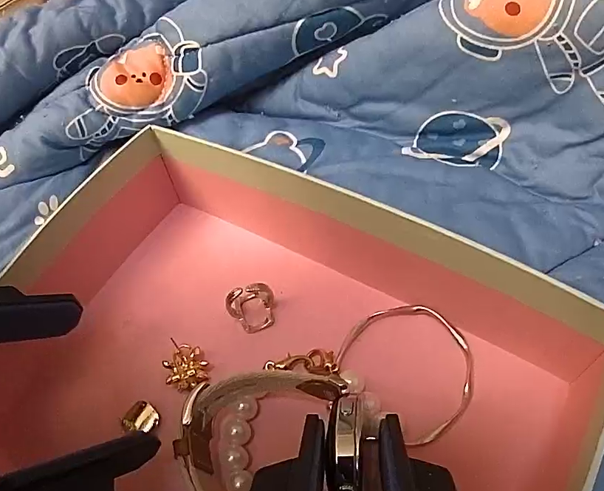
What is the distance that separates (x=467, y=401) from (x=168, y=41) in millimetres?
227

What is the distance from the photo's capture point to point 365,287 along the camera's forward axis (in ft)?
0.584

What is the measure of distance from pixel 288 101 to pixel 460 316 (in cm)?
15.6

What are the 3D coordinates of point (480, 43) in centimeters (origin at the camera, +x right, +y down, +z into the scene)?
(7.8, -9.6, 18.4)

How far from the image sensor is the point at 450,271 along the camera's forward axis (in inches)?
5.62

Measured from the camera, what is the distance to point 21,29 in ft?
0.696

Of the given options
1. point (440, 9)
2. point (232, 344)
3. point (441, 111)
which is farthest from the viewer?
point (441, 111)

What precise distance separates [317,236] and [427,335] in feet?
0.184

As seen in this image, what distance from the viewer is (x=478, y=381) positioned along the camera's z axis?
149 mm

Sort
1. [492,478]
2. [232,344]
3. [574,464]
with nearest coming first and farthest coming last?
[574,464] → [492,478] → [232,344]

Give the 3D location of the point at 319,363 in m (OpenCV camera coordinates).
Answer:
(0.006, 0.042, 0.160)

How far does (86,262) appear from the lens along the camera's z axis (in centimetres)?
18.1

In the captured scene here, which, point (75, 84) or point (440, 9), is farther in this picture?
point (75, 84)

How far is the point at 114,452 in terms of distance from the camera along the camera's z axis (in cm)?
10.8

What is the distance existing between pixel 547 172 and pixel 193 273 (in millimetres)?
174

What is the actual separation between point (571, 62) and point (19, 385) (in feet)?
0.916

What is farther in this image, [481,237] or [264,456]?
[481,237]

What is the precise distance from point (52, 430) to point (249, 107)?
7.77 inches

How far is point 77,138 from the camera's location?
227 mm

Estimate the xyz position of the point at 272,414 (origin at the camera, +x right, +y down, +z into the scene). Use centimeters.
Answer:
(-1.1, 5.8, 15.1)

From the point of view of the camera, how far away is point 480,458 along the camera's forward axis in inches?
5.19

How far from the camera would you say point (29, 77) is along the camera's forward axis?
0.220 meters

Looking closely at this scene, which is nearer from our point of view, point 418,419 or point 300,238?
point 418,419
